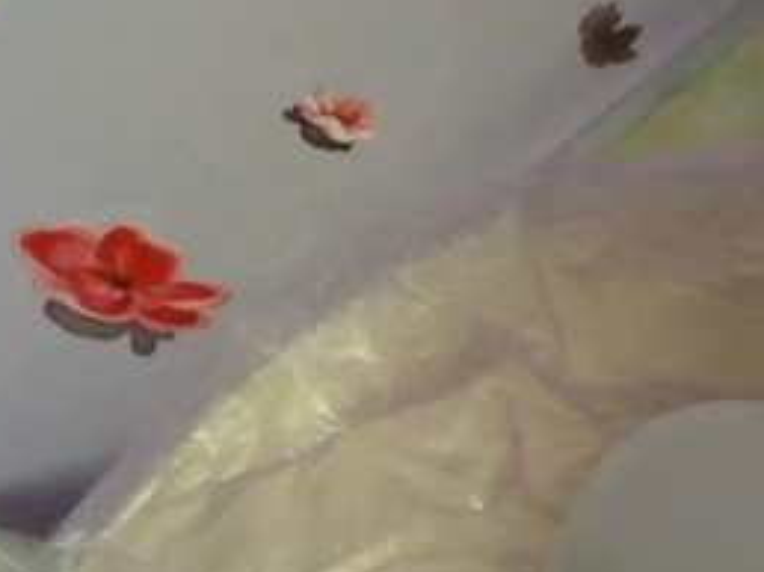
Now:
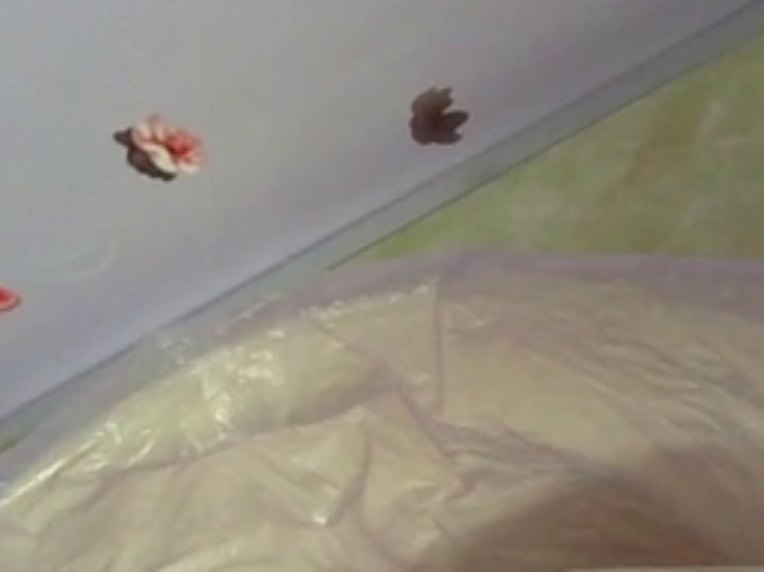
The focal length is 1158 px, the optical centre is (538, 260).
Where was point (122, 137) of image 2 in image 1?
[292, 115]
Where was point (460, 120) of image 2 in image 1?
[634, 34]
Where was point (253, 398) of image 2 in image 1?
[349, 382]
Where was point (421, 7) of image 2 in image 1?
out of view
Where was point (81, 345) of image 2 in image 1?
hidden
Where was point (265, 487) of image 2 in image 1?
[403, 477]
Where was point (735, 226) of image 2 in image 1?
out of view
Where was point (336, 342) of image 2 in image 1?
[425, 304]
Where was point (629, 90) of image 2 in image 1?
out of view
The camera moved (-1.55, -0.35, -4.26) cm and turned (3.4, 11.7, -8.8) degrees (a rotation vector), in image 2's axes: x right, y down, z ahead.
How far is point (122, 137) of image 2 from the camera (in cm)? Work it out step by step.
Match in image 1: (292, 115)
Lens distortion: small
Without the rotation = (292, 115) rotated by (-3.4, -11.7, 8.8) degrees = (56, 120)
Shift in x = 56 - 122 = -66 px
Pixels from centre = 56 - 538 = -482 px
Depth = (focal length * move right - pixels from centre * move ahead) / shift = (1158 * (-1.55) - (-482) * (-4.26)) / (-66) = (-1794.9 - 2053.32) / (-66) = -3848.22 / (-66) = 58.3 cm
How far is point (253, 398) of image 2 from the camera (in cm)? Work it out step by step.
Match in image 1: (349, 382)
Lens distortion: small
Without the rotation = (349, 382) rotated by (-3.4, -11.7, 8.8) degrees = (69, 410)
Shift in x = 69 - 253 = -184 px
Pixels from centre = 69 - 538 = -469 px
Depth = (focal length * move right - pixels from centre * move ahead) / shift = (1158 * (-1.55) - (-469) * (-4.26)) / (-184) = (-1794.9 - 1997.94) / (-184) = -3792.84 / (-184) = 20.6 cm
